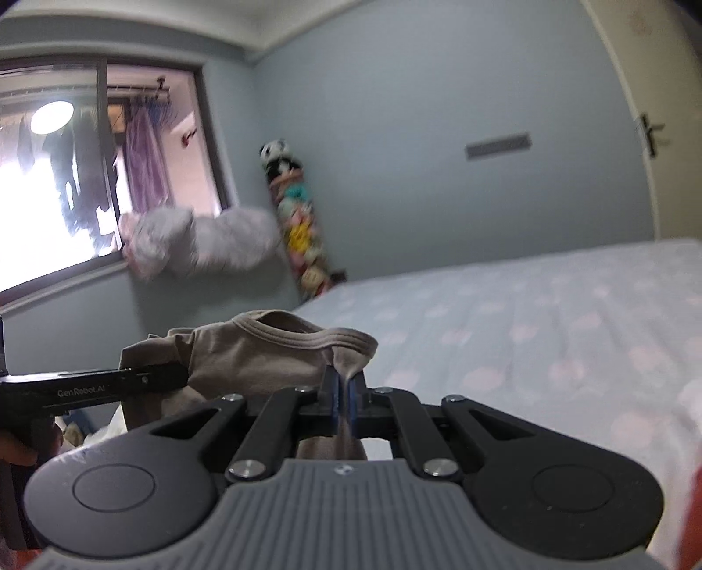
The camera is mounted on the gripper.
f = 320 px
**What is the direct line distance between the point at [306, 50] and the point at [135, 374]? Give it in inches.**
Around 106 in.

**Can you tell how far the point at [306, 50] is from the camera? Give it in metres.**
Around 2.03 m.

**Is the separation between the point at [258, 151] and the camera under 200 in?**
Yes.

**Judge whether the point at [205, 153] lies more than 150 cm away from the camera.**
Yes.

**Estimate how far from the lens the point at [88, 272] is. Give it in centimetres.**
Around 121 cm.

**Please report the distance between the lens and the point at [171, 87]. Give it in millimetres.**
Around 2419 mm.

